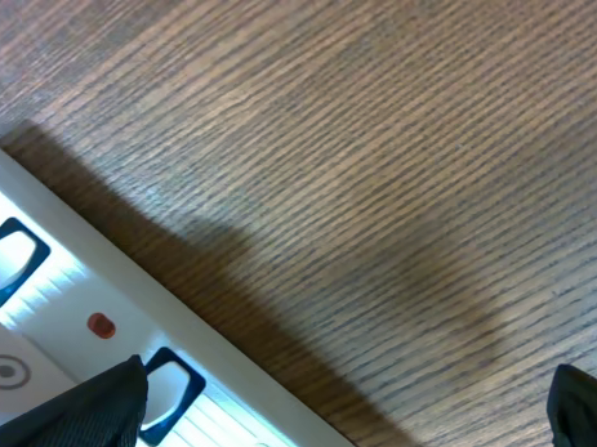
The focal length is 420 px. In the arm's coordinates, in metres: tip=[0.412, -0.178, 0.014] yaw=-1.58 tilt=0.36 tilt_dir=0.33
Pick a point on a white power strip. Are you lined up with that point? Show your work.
White power strip: pixel (244, 418)
Where the gripper would land: (358, 346)
Gap right in the picture ≈ -0.026 m
Gap up in the picture ≈ -0.012 m
Picture right, in the arm's axes = (cos(yaw), sin(yaw)) = (cos(-1.58), sin(-1.58)) = (-0.009, -1.000)
Picture up, in the arm's axes = (-sin(yaw), cos(yaw)) = (1.000, -0.009)
Move = gap right · picture right + gap up · picture up = -0.026 · (-0.009, -1.000) + (-0.012) · (1.000, -0.009) = (-0.012, 0.026) m
Goal = tip + move = (0.412, -0.178) + (-0.012, 0.026) = (0.400, -0.152) m
Length of the move = √((-0.012)² + 0.026²) = 0.029 m
Lined up (within 0.02 m)? 0.029 ≥ 0.02, so no
